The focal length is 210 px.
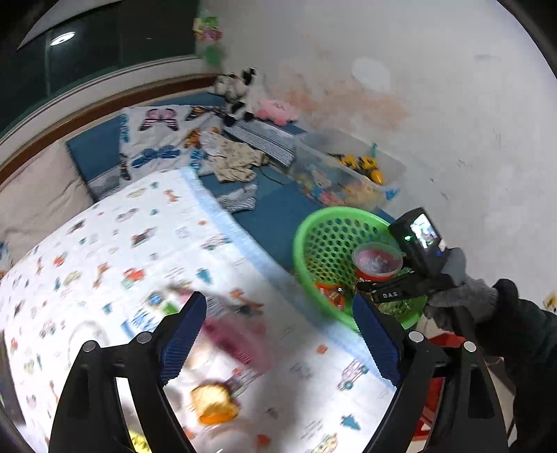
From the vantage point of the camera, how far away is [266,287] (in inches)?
11.82

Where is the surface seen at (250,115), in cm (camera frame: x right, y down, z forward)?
(-15.2, -67.9, 105.0)

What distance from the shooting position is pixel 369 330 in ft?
0.30

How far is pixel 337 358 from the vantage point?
238mm

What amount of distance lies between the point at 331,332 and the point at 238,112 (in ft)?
3.95

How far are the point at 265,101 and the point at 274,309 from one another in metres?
1.14

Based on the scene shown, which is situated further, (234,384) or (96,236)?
(96,236)

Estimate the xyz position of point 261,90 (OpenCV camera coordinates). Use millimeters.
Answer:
(-91, -844, 1020)

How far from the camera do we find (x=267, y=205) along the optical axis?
877mm

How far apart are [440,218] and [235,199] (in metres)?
0.91

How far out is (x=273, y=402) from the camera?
195 millimetres

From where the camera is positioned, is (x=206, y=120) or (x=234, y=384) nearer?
(x=234, y=384)

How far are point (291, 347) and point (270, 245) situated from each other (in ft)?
1.66

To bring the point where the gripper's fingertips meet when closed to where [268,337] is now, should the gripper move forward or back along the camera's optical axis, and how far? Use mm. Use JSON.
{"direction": "forward", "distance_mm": 121}

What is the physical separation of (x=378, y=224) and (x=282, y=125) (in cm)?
86.9

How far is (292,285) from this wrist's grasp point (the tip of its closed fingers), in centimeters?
17.9

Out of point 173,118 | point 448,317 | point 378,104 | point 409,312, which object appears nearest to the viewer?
point 448,317

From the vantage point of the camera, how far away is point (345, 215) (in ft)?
1.41

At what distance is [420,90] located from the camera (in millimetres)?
551

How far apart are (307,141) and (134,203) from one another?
0.72 meters

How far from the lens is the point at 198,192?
1.406 feet

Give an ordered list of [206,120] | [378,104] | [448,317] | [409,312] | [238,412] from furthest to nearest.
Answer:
[206,120], [378,104], [409,312], [448,317], [238,412]

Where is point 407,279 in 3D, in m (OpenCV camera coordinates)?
(0.171, 0.055, 0.243)

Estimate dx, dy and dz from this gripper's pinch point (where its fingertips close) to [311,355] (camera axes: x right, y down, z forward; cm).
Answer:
(4.3, 11.5, 10.9)

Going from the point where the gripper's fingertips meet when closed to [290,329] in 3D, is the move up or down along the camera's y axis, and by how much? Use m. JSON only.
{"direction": "down", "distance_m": 0.085}

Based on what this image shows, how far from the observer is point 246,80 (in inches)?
37.93

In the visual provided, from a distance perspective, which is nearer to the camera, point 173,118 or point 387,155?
point 387,155
